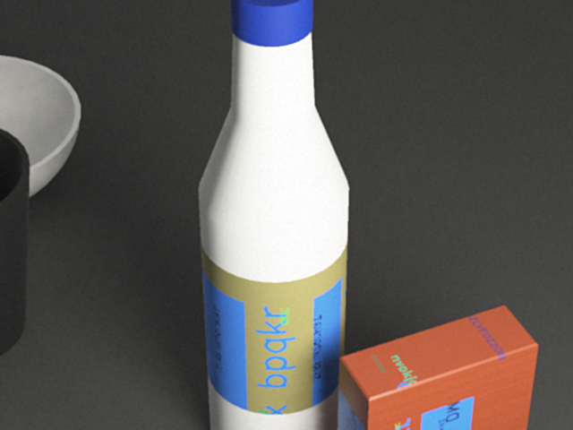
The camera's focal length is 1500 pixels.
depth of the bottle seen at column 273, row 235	57 cm
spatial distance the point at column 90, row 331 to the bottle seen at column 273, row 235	19 cm
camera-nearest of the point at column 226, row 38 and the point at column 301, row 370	the point at column 301, row 370
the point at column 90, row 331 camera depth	73 cm
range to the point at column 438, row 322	74 cm
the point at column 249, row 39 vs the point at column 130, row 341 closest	the point at column 249, row 39
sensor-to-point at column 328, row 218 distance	58 cm
